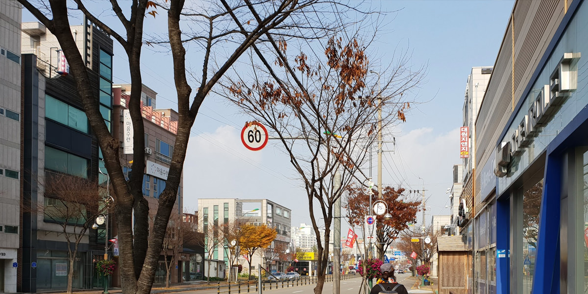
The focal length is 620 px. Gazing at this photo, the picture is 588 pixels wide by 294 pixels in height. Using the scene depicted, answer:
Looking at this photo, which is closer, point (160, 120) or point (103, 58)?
point (103, 58)

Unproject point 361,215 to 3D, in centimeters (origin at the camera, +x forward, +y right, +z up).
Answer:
(4819, 531, -535)

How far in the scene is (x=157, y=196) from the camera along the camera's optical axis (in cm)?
6431

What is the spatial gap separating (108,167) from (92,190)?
40.8 metres

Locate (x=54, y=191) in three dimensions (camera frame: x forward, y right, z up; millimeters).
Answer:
(43750, -17007, -3151)

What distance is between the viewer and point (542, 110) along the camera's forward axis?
24.8 ft

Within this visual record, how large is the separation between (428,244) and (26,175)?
51.3 meters

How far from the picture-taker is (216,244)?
75.2 meters

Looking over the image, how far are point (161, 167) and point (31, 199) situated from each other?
21.5 metres

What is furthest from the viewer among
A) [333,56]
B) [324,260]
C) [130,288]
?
[324,260]

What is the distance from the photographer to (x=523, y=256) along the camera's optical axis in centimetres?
1117

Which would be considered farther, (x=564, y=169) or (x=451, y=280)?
(x=451, y=280)

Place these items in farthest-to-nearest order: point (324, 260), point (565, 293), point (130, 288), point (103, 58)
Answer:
point (103, 58), point (324, 260), point (565, 293), point (130, 288)

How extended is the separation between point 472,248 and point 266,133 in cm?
1183

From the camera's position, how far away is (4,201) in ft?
132

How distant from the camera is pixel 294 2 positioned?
7.47 meters

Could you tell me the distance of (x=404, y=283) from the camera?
63969mm

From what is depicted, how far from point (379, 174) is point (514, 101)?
28122 millimetres

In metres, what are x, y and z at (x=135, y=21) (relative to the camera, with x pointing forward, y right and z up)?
(6.37, -1.64, 1.30)

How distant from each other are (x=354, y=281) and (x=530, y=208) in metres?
61.9

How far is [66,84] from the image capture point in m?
48.4

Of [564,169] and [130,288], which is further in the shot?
[564,169]

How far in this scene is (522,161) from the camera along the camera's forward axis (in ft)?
32.9
